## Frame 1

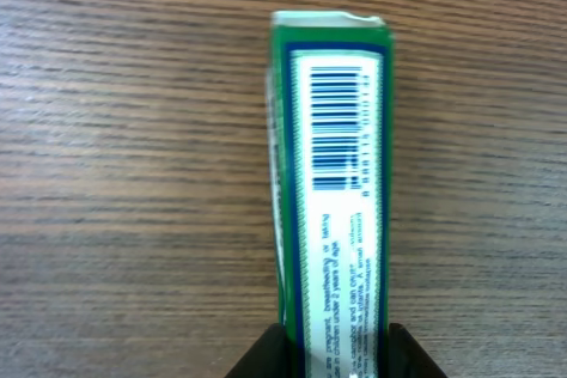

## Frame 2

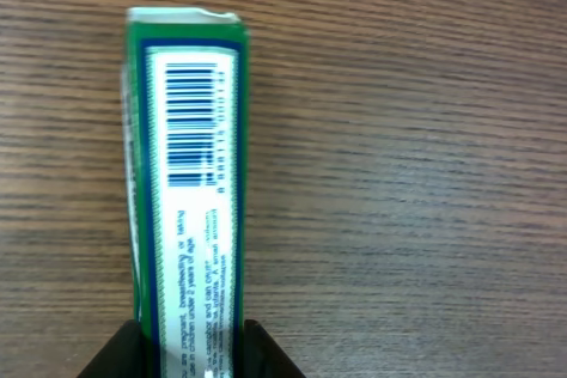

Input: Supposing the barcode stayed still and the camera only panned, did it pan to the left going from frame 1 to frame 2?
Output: No.
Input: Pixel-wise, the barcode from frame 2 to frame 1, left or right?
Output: Right.
